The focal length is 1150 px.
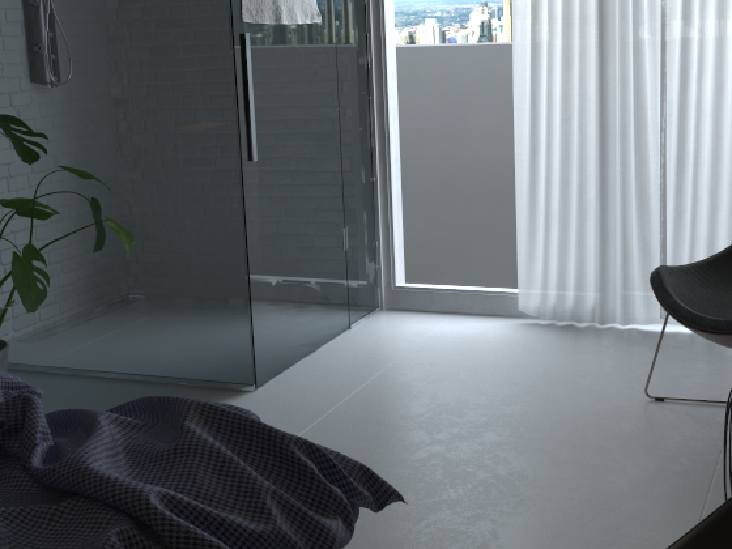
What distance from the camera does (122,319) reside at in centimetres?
437

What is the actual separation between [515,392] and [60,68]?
2.02 meters

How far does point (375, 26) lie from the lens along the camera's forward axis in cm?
499

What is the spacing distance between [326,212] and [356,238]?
1.07 feet

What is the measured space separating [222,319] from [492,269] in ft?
4.62

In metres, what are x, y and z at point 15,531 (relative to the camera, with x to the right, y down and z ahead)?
(-0.54, 0.39, 1.80)

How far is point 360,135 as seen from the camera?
16.3 ft

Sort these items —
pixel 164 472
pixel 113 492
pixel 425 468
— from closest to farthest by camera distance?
pixel 113 492 < pixel 164 472 < pixel 425 468

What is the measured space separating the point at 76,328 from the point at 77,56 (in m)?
1.03

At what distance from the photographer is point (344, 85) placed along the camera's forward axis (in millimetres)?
4790

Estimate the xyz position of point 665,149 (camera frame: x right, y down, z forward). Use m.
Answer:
(1.19, -0.50, 4.55)

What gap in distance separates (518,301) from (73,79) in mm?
2068

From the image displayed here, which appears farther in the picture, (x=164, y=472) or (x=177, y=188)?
(x=177, y=188)

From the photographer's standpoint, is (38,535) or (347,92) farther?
(347,92)

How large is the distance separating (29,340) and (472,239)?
6.24ft

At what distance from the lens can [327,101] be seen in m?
4.65

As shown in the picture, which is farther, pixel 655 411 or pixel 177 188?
pixel 177 188

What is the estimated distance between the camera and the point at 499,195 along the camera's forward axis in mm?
4993

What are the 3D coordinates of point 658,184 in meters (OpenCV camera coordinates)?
(1.17, -0.36, 4.59)

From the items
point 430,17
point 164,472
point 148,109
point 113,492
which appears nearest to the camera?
point 113,492

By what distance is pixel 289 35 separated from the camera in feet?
14.1

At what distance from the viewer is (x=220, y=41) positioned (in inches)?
156

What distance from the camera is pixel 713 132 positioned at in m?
4.44
